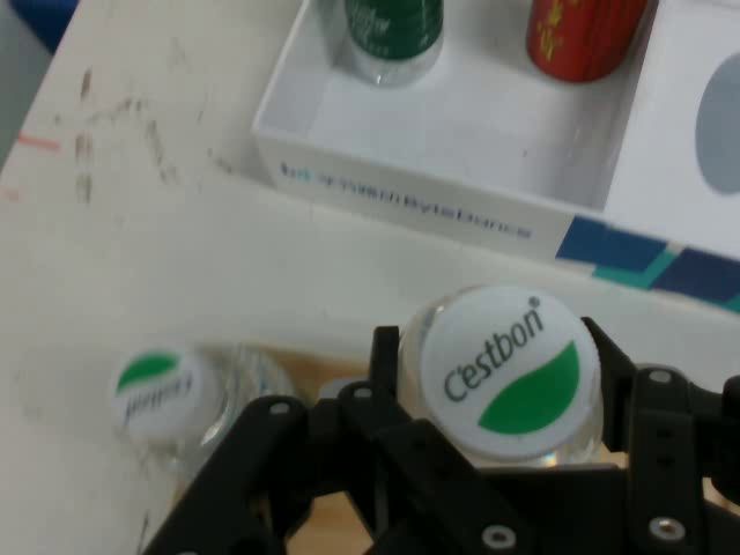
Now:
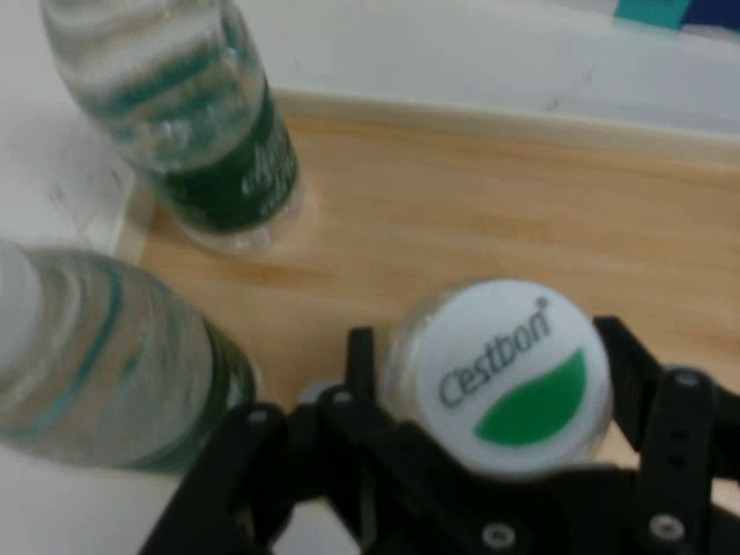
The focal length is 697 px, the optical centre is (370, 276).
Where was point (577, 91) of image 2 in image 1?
hidden
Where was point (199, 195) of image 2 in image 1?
hidden
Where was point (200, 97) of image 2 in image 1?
hidden
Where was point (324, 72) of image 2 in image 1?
[345, 322]
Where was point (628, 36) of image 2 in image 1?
[604, 296]
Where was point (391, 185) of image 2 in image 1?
hidden
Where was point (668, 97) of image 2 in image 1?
[638, 355]
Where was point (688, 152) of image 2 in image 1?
hidden
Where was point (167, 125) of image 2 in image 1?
hidden
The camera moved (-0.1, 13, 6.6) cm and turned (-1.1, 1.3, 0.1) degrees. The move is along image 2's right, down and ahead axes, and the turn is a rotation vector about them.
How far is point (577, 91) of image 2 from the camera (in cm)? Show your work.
Same point in image 1: hidden, so can't triangulate
Estimated depth ≈ 36.2 cm
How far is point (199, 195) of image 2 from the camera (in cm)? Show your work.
Same point in image 1: hidden, so can't triangulate
Estimated depth ≈ 26.6 cm
